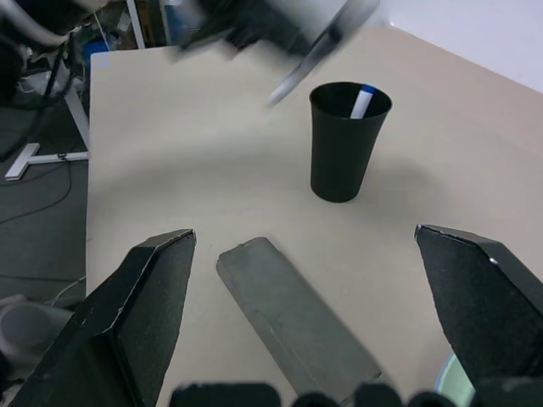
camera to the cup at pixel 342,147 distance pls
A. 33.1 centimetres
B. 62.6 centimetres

A.

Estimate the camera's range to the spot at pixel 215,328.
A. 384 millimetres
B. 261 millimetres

B.

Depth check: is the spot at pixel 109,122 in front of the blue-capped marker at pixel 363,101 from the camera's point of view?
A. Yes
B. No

B.

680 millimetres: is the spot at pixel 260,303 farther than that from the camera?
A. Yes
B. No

B.

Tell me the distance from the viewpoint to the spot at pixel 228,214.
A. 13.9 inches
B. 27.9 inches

A.

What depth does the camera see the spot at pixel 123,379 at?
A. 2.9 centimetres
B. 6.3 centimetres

B.

